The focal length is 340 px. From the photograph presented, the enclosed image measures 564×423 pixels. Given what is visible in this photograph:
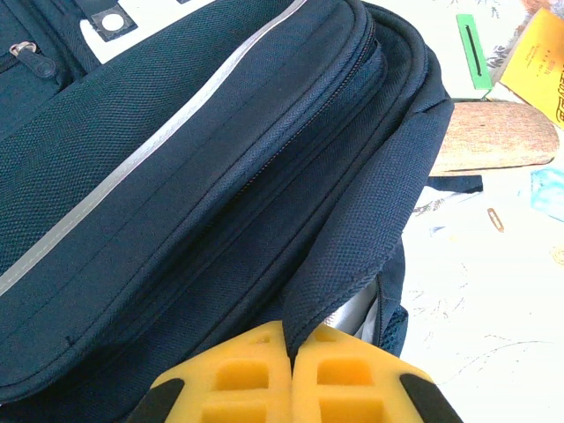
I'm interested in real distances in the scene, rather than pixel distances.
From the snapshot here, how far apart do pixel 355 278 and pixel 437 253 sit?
24.6 cm

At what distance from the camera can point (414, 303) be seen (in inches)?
10.90

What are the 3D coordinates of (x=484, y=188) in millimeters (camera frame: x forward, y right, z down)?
(317, 186, -22)

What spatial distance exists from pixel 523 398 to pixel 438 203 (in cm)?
16.7

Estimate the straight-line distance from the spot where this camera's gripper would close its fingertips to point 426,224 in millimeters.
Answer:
239

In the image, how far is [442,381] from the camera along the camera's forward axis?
0.26 meters

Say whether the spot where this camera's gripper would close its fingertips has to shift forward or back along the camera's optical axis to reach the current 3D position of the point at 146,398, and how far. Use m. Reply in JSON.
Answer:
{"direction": "back", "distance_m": 0.035}

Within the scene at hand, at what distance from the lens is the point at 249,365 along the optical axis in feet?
0.24

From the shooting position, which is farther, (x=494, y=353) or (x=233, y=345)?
(x=494, y=353)

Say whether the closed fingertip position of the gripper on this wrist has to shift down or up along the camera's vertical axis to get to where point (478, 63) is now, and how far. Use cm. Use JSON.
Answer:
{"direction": "up", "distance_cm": 19.1}

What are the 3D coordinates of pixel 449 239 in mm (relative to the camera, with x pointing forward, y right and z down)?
(298, 144, 24)

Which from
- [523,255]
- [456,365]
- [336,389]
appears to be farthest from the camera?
[523,255]

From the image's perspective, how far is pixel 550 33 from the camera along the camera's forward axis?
0.37 meters

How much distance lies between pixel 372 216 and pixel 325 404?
4.2 centimetres

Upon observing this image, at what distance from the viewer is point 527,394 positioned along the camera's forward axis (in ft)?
0.88

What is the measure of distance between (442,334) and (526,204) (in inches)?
5.99

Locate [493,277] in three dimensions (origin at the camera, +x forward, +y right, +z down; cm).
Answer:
(29.3, 17.9, 5.6)

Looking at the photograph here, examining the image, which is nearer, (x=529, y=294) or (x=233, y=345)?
(x=233, y=345)

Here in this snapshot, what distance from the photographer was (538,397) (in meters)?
0.27

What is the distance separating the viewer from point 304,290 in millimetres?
76

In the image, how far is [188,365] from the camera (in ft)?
0.23

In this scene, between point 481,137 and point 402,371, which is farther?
point 481,137

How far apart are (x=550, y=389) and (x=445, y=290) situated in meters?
0.11

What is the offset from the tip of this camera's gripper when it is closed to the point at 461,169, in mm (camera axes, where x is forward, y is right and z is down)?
(206, 153, -72)

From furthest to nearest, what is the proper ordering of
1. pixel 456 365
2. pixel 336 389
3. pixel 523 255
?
pixel 523 255 > pixel 456 365 > pixel 336 389

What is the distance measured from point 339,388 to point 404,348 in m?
0.23

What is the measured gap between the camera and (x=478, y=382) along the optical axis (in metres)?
0.27
